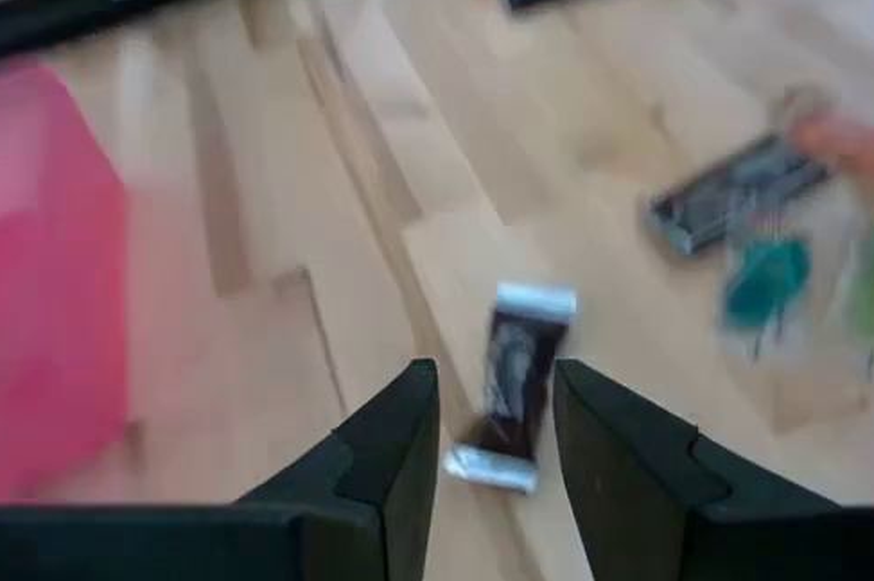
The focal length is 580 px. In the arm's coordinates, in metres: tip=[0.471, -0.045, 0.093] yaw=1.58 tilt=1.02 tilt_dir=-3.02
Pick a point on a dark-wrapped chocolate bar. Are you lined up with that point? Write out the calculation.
Dark-wrapped chocolate bar: at (489, 458)
Where the gripper would land if it went straight down: (532, 523)
Error right in the picture ≈ -0.011 m
Error up in the picture ≈ 0.017 m
Picture right, in the arm's axes = (cos(yaw), sin(yaw)) = (cos(1.58), sin(1.58)) = (-0.009, 1.000)
Picture up, in the arm's axes = (-sin(yaw), cos(yaw)) = (-1.000, -0.009)
Move = error right * picture right + error up * picture up = -0.011 * (-0.009, 1.000) + 0.017 * (-1.000, -0.009) = (-0.017, -0.011) m
New position = tip + move = (0.471, -0.045) + (-0.017, -0.011) = (0.454, -0.056) m
Length of the move = sqrt((-0.017)^2 + (-0.011)^2) = 0.02025 m
Lined up (within 0.02 m)? 0.02025 >= 0.02, so no
